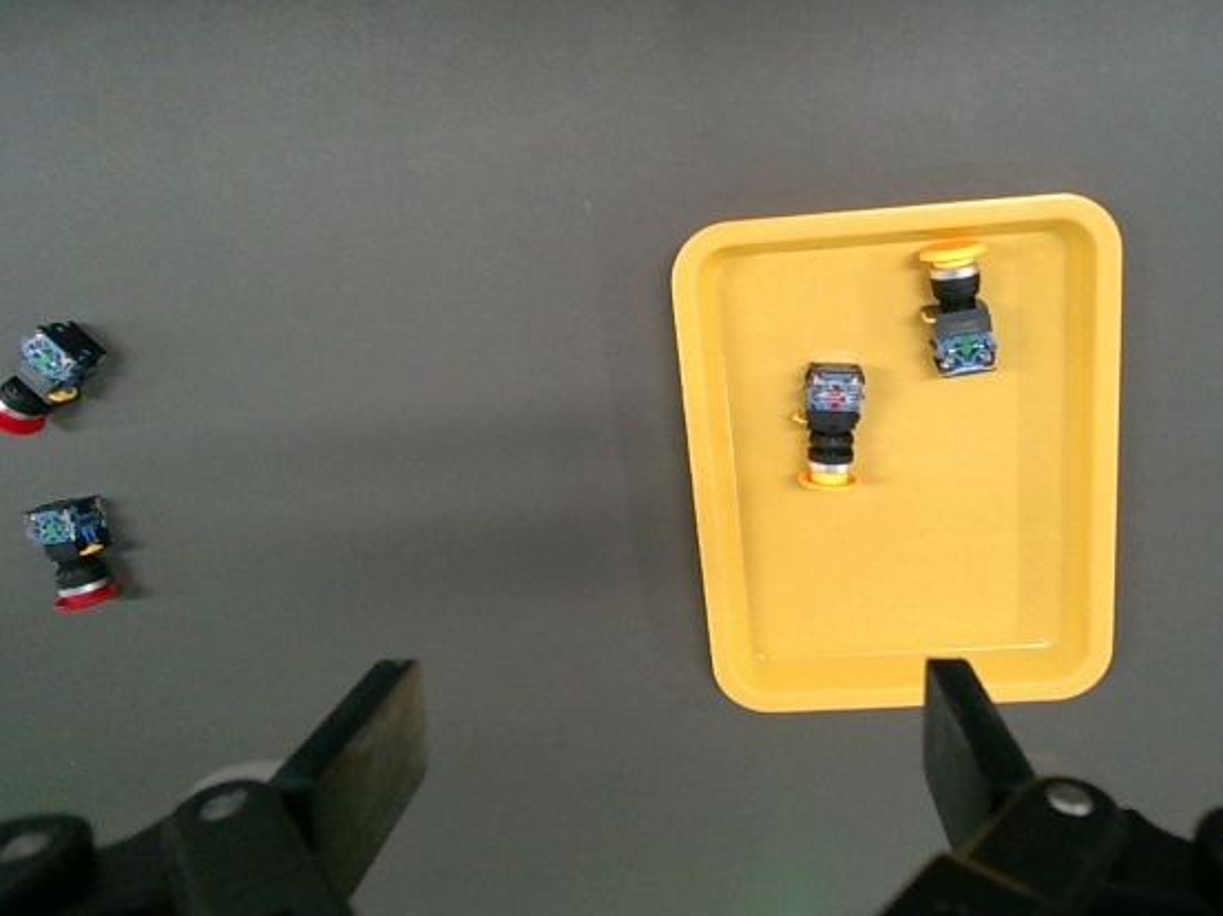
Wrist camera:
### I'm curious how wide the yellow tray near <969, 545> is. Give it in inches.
About 10.4 in across.

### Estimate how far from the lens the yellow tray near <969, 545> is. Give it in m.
Approximately 0.578 m.

